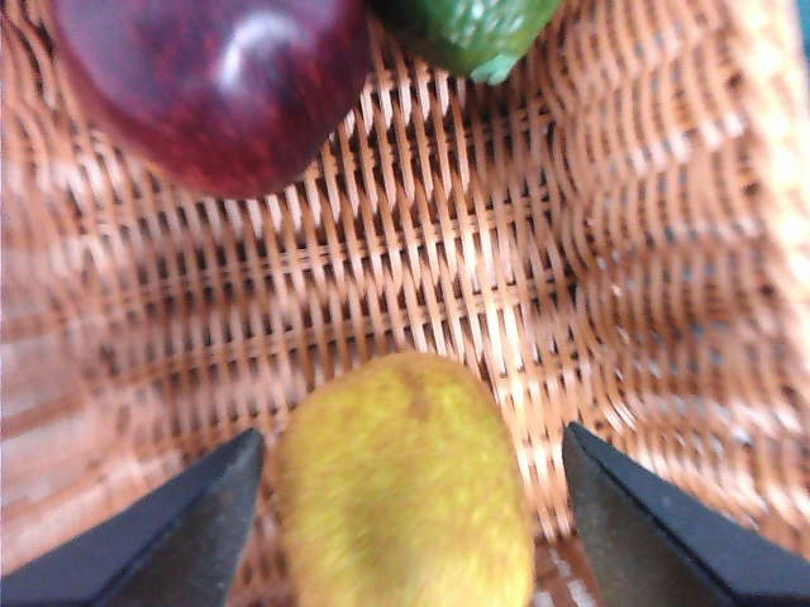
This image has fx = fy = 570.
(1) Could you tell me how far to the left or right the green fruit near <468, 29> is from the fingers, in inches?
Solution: 0.4 right
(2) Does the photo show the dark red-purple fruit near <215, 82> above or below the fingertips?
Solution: above
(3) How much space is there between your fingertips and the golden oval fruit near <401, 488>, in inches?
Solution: 0.5
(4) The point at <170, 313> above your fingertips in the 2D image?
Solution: yes
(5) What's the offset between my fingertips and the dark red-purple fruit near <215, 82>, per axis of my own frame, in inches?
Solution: 1.4 left; 2.8 up; 0.2 forward
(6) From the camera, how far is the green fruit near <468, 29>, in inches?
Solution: 4.7
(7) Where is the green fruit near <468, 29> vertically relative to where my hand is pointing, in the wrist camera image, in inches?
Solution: 3.2 up
